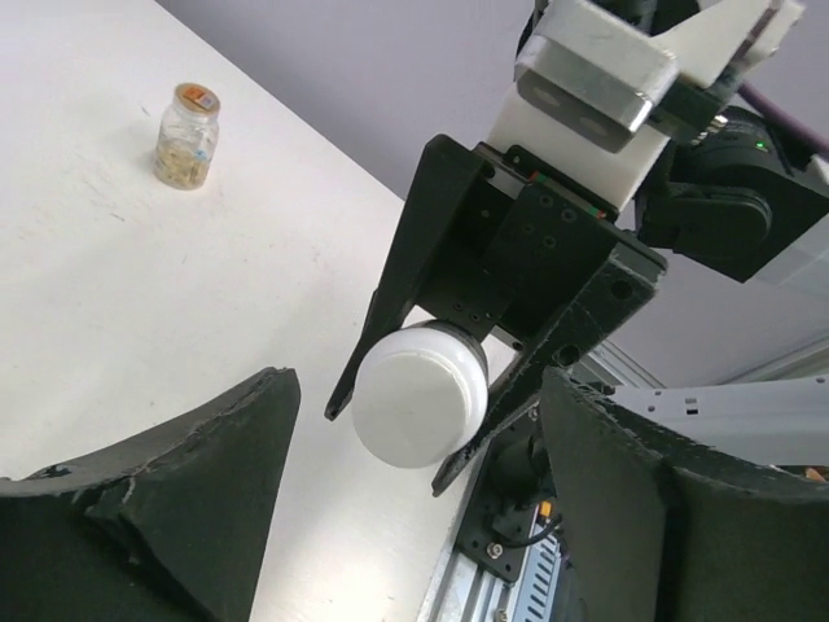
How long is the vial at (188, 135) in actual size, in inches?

~4.0in

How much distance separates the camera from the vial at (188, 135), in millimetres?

~465mm

